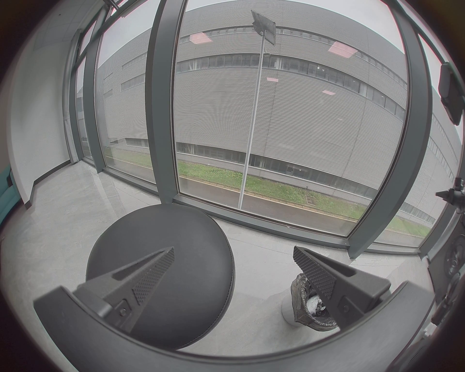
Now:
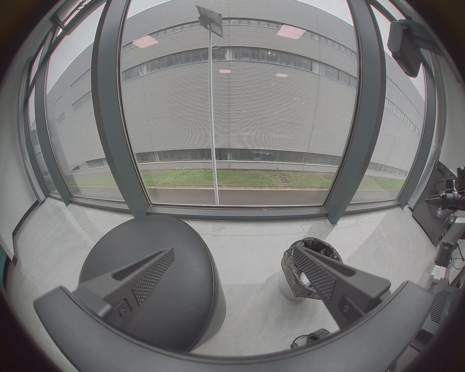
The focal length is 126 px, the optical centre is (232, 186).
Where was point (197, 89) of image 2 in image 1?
[244, 92]
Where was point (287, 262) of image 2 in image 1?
[298, 286]
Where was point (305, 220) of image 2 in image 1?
[322, 246]
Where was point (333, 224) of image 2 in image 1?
[351, 259]
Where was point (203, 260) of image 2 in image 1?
[223, 263]
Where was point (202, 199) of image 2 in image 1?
[226, 200]
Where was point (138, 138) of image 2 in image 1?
[178, 128]
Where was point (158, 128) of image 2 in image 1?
[199, 124]
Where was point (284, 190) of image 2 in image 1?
[310, 210]
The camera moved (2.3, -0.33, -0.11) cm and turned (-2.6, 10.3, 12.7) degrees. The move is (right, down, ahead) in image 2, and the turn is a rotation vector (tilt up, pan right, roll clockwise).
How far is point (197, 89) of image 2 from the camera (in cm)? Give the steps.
Same point in image 1: (244, 92)
Lens distortion: too large to triangulate
Estimated depth: about 38.8 cm
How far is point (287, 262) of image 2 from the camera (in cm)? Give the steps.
Same point in image 1: (298, 286)
Lens distortion: too large to triangulate
Estimated depth: about 30.4 cm
